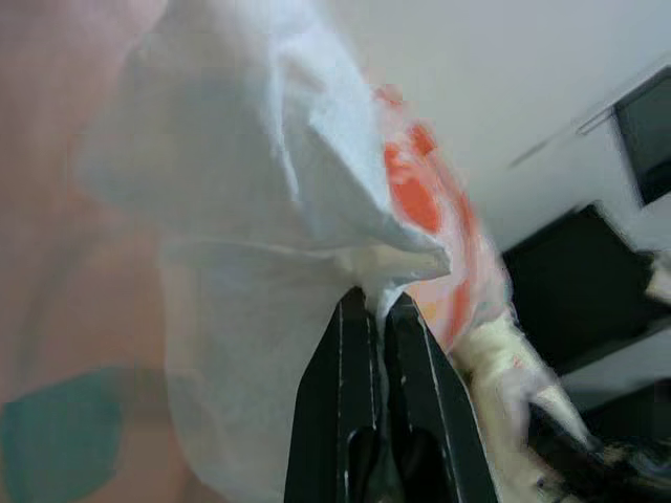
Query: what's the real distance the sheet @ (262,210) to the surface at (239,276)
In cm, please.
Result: approx. 2.1cm
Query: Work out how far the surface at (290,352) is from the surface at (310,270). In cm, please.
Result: approx. 2.4cm
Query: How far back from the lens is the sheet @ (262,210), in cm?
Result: approx. 10.1cm
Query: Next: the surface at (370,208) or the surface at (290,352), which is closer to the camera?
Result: the surface at (370,208)
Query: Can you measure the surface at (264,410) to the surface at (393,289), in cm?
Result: approx. 5.4cm
